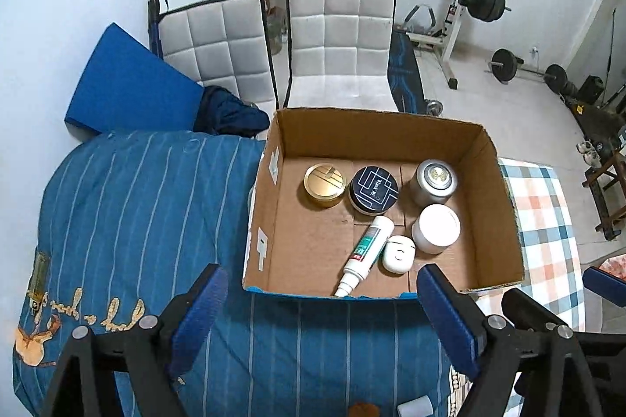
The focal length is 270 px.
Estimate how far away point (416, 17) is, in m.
1.62
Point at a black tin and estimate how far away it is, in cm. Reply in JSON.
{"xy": [373, 188], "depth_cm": 39.4}
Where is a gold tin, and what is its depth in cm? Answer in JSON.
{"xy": [324, 183], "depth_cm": 40.2}
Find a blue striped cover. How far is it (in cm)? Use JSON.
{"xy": [144, 222], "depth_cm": 36.3}
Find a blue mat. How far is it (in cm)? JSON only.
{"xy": [130, 87], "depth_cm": 53.4}
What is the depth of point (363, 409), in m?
0.26
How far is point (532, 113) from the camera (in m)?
1.59
